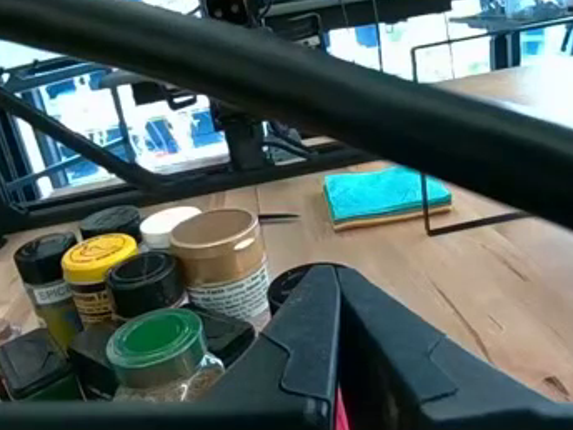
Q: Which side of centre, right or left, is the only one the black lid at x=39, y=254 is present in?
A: Left
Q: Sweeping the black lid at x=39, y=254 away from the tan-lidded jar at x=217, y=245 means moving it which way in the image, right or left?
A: Left
